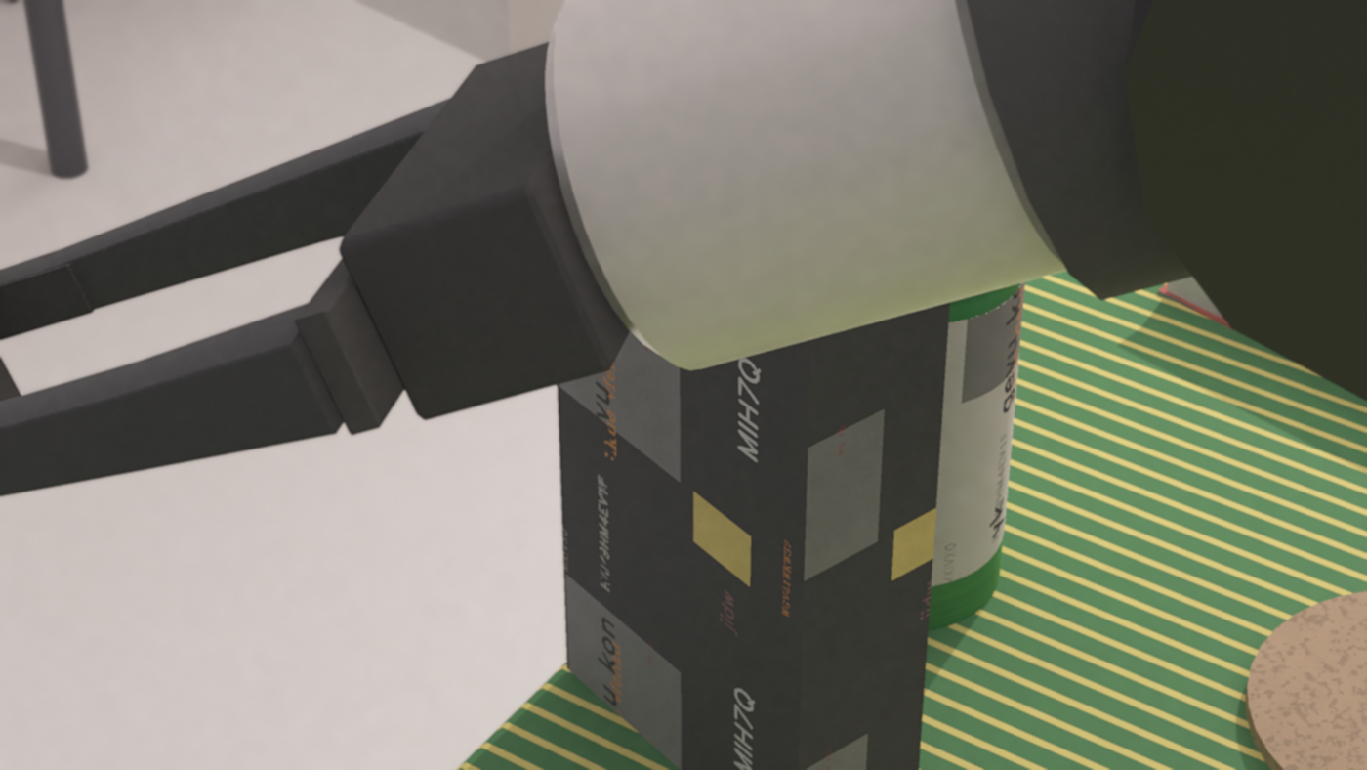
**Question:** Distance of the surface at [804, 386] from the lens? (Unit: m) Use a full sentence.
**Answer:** The camera is separated from the surface at [804, 386] by 0.570m.

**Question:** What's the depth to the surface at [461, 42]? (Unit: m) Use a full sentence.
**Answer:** From the look of it, the surface at [461, 42] is 2.252m from the camera.

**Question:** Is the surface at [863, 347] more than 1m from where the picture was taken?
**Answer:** No

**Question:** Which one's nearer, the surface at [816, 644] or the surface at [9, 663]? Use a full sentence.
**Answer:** Looking at the surface at [816, 644] and the surface at [9, 663], what sits nearer the lens is the surface at [816, 644].

